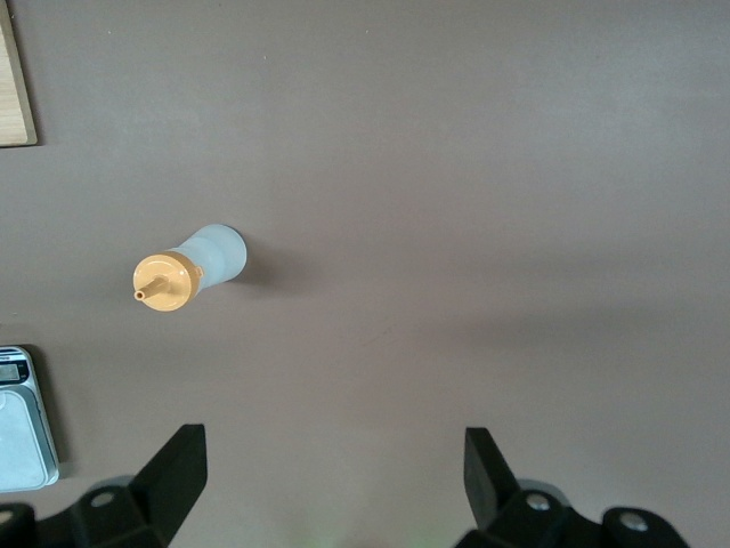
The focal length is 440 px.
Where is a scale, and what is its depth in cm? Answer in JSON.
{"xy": [29, 459], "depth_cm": 57.6}
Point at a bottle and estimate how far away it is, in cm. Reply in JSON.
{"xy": [171, 276], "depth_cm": 38.5}
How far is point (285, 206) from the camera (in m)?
0.533
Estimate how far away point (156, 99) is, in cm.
50.6
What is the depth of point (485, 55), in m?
0.492
